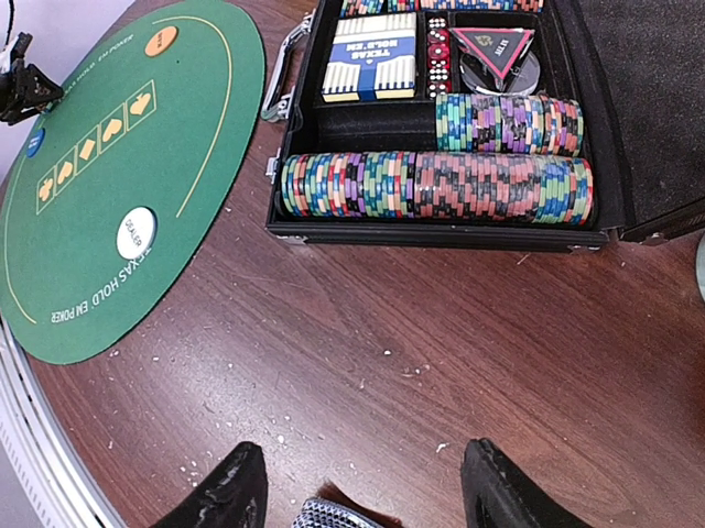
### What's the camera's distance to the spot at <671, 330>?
I'd estimate 7.1 in.

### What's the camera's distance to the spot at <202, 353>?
I'd estimate 9.8 in.

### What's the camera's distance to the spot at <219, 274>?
I'd estimate 10.3 in.

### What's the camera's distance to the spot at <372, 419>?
I'd estimate 8.4 in.

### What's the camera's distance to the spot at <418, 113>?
I'd estimate 9.5 in.

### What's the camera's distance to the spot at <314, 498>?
I'd estimate 7.7 in.

